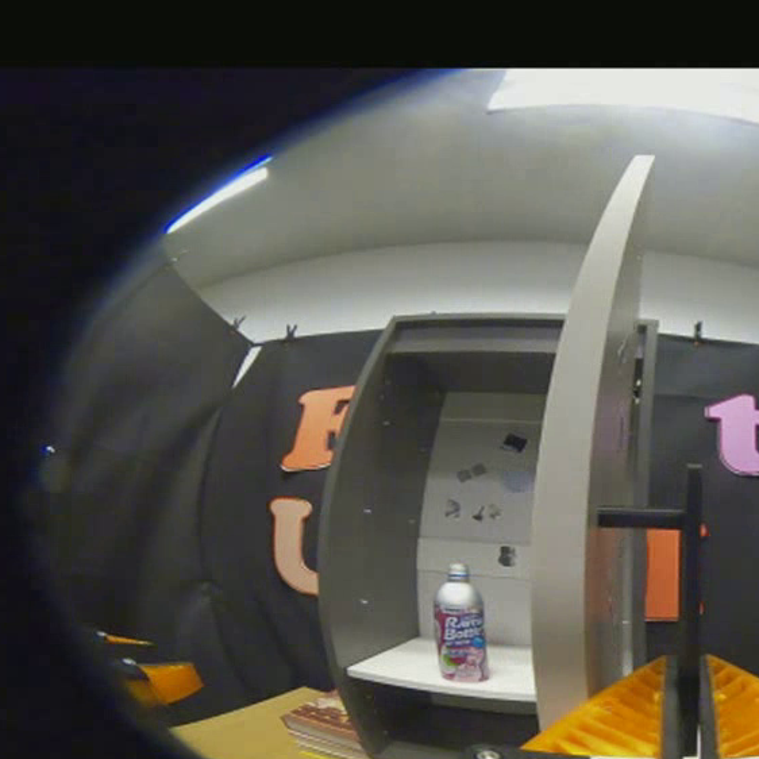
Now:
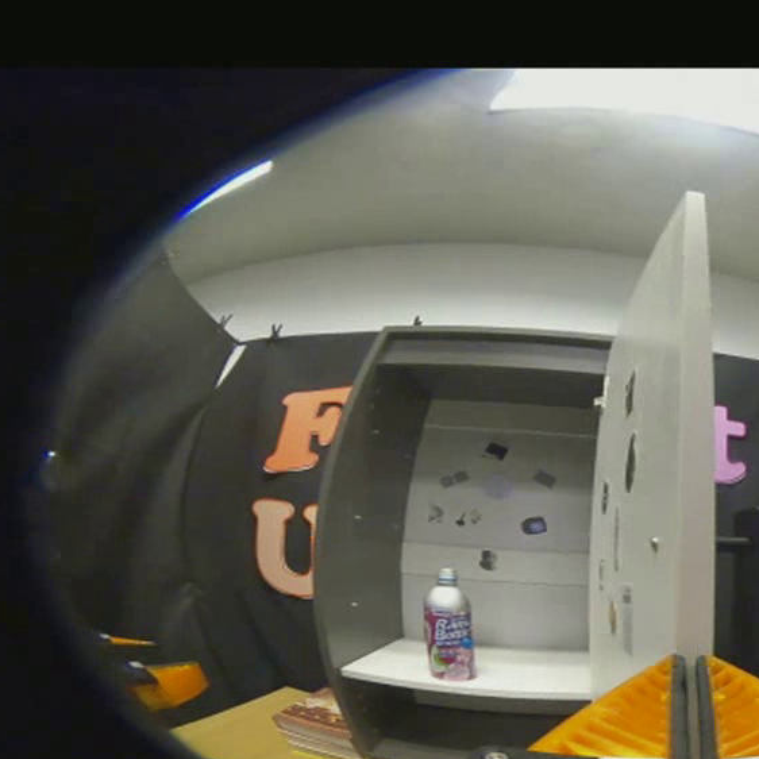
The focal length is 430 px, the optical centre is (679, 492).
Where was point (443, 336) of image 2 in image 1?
[451, 324]
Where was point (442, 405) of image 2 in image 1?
[457, 398]
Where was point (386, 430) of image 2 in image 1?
[397, 421]
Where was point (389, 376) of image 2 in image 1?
[399, 366]
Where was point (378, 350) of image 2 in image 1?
[386, 340]
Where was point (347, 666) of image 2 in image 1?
[354, 666]
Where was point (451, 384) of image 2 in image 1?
[466, 375]
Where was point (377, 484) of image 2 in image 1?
[387, 477]
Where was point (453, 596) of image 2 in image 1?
[464, 592]
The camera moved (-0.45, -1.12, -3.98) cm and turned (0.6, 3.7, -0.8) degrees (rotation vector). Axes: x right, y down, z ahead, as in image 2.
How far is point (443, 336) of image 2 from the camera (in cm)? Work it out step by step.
Match in image 1: (451, 324)
Lens distortion: too large to triangulate
Depth ≈ 64.3 cm
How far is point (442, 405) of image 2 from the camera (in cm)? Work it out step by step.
Match in image 1: (457, 398)
Lens distortion: too large to triangulate
Depth ≈ 87.1 cm
